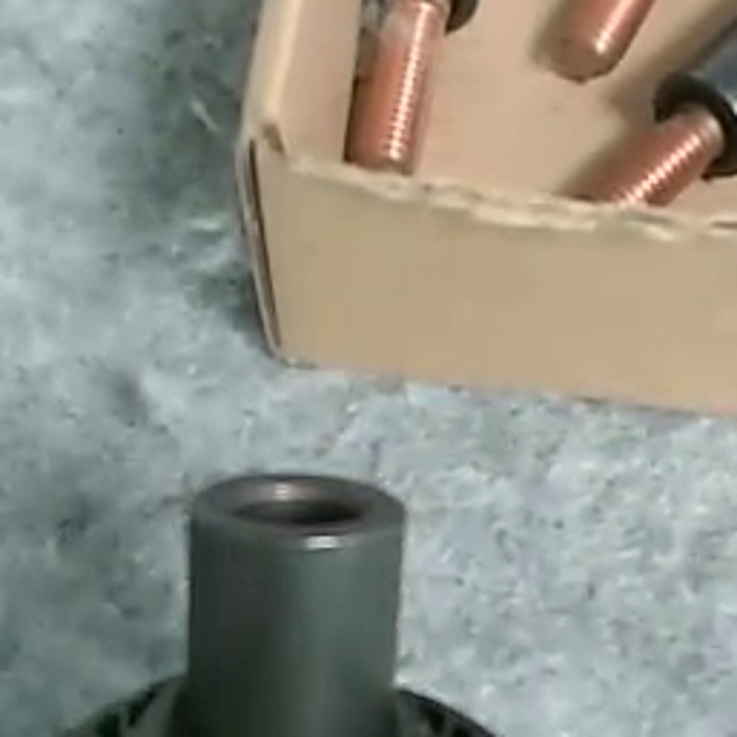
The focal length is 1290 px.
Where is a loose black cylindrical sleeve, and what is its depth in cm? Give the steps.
Position in the image: (296, 649)
Endpoints: (185, 689), (394, 698)
Span in the image = sqrt((394 - 185)^2 + (698 - 689)^2) = 209 px
Physical span ≈ 1.8 cm
Depth = focal length * physical span / span in the image = 1290 * 1.8 / 209 = 11.1 cm
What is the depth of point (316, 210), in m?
0.144
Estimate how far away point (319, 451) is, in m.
0.176
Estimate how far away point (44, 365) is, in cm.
18.1
